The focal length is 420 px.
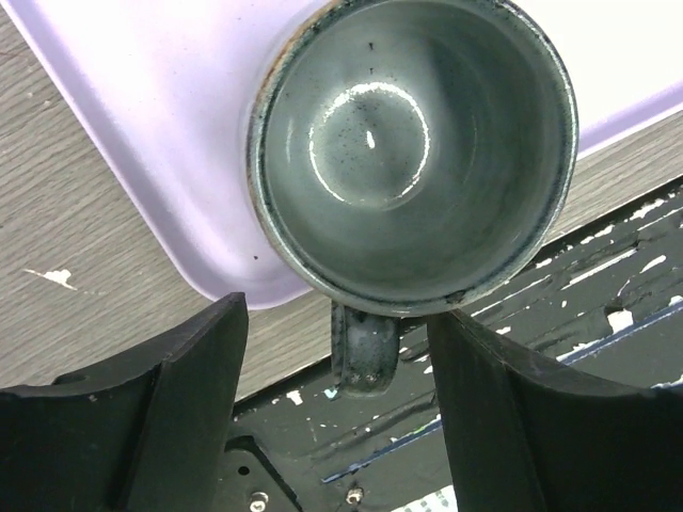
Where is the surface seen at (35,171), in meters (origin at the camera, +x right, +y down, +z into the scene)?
(-0.130, -0.037, 0.176)

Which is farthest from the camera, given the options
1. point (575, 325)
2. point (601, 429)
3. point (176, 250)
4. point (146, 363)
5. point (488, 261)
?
point (575, 325)

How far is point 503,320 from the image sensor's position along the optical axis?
8.54 inches

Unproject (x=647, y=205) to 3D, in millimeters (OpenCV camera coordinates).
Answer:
(150, -26, 203)

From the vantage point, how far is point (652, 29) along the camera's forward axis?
0.578 ft

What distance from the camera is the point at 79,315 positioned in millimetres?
197

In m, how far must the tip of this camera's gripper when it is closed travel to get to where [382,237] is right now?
0.032

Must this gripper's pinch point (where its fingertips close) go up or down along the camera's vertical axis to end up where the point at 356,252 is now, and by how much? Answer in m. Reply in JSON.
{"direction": "up", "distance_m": 0.019}

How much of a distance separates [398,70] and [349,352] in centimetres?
10.3

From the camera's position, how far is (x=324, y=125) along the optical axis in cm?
16.6

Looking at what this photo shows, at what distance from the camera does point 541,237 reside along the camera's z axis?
0.350 feet

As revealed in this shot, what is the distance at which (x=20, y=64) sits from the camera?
16.3cm

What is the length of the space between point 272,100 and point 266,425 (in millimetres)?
183

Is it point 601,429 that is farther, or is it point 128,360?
point 128,360

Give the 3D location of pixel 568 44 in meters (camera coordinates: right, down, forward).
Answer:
(0.096, -0.091, 0.175)

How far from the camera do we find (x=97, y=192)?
18.1 cm

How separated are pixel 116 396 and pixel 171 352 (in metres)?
0.028

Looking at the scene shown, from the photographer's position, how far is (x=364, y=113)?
16.7 centimetres

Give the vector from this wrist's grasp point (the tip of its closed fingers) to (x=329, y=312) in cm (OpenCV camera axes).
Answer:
(-0.4, 1.0, 5.8)

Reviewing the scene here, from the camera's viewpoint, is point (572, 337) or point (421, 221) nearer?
point (421, 221)

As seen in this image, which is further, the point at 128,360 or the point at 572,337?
the point at 572,337

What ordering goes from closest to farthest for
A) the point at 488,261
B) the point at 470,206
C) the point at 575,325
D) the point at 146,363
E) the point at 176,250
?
the point at 146,363, the point at 488,261, the point at 470,206, the point at 176,250, the point at 575,325

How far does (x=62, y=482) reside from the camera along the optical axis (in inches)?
2.18

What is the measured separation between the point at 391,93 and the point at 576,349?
16.8 centimetres

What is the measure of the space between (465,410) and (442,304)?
0.027 meters

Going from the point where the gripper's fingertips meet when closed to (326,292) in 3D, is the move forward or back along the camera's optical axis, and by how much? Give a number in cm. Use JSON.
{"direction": "back", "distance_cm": 4.2}

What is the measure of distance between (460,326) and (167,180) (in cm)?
13.6
